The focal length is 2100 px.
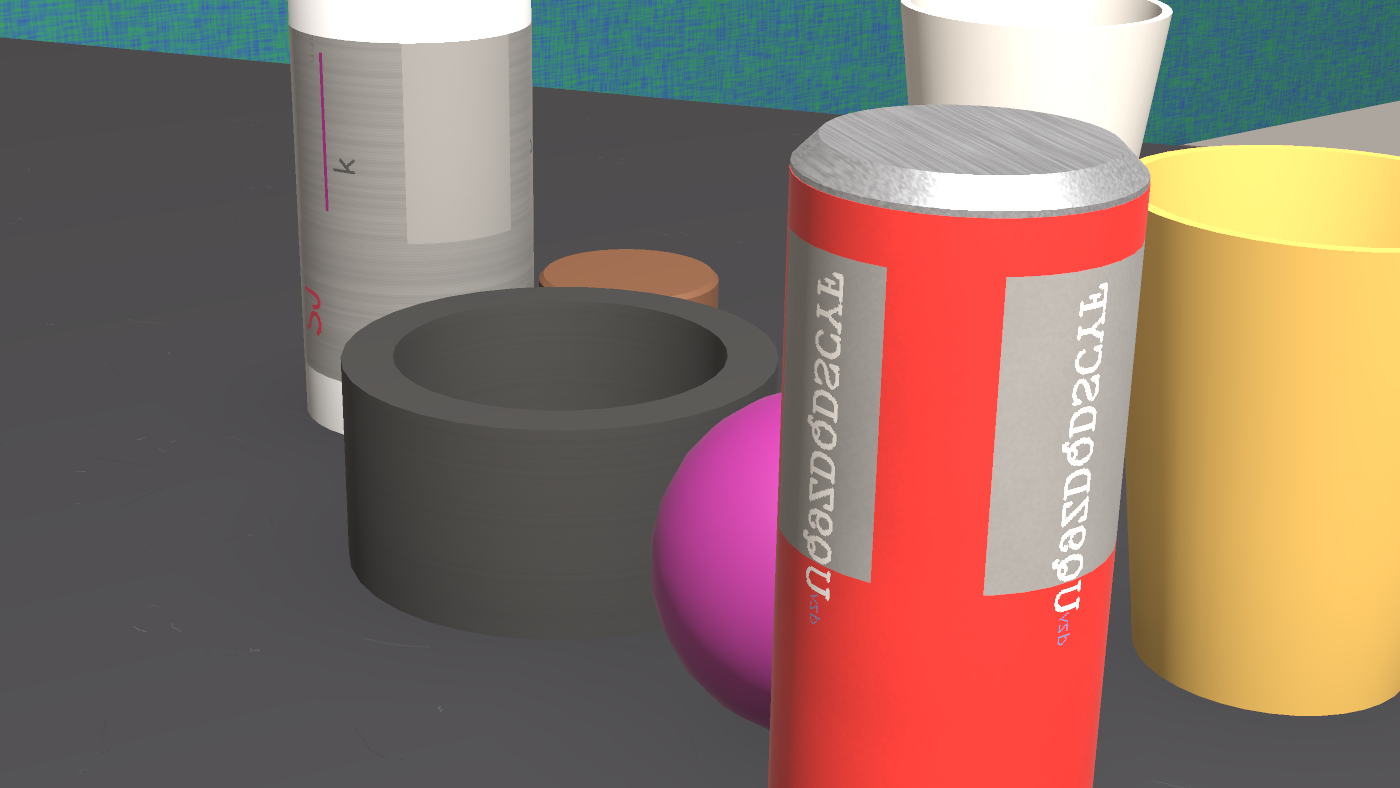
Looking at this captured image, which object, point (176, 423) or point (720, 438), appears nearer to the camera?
point (720, 438)

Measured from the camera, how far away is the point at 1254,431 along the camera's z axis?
0.40 m

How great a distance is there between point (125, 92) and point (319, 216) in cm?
44.6

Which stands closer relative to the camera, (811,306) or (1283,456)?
(811,306)

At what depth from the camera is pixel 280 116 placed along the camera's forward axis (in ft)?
2.98

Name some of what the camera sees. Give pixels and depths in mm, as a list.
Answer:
- cup [1268, 428]: 397 mm

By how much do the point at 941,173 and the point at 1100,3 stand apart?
1.334ft

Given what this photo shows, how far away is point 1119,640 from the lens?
1.487ft

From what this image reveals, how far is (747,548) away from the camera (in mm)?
378

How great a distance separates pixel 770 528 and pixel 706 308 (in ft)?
0.46

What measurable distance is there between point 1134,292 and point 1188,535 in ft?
0.41

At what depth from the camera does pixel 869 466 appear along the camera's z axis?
30.4 centimetres

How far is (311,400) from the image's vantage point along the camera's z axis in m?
0.57

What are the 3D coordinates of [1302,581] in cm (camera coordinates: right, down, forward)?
(11.7, 3.7, 40.9)

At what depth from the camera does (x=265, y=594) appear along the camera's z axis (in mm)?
467

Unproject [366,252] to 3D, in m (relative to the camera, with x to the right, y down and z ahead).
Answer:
(-0.085, -0.036, 0.536)

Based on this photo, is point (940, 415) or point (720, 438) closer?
point (940, 415)

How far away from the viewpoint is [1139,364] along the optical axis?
16.43 inches
